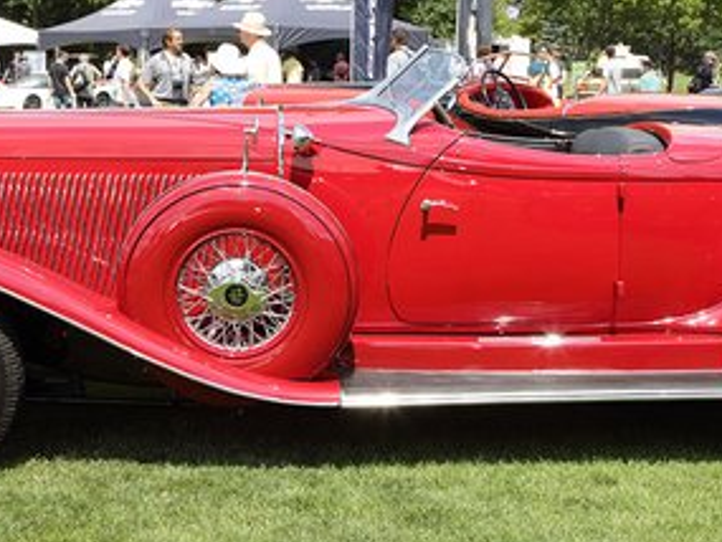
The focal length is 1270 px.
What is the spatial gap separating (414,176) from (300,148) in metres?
0.45

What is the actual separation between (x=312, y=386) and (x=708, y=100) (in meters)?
2.78

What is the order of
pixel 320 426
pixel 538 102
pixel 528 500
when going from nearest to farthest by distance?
pixel 528 500, pixel 320 426, pixel 538 102

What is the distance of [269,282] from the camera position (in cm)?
481

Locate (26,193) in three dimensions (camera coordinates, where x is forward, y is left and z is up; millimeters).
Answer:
(5009, 1303, 302)

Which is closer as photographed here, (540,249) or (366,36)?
(540,249)

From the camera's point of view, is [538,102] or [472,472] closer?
[472,472]

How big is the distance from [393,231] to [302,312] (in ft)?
1.61

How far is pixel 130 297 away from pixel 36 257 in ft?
1.58

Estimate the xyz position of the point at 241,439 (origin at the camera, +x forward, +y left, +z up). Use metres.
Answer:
(5.34, 0.50, -0.70)

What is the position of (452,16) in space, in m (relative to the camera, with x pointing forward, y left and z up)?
(37.97, -2.73, 7.61)

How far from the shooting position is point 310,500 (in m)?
4.62

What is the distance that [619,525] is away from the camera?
4357 mm

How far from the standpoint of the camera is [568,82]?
23800mm

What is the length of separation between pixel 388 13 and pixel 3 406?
10174mm

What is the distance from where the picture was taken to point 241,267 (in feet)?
15.7

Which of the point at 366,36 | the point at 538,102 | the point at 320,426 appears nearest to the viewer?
the point at 320,426

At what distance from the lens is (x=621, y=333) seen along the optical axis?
5074 millimetres

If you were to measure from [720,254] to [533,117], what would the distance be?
3.98 feet

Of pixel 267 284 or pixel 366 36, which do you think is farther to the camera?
pixel 366 36

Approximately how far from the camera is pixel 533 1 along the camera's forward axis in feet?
153

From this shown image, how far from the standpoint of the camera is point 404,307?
5.01 metres

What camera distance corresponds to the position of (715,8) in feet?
156
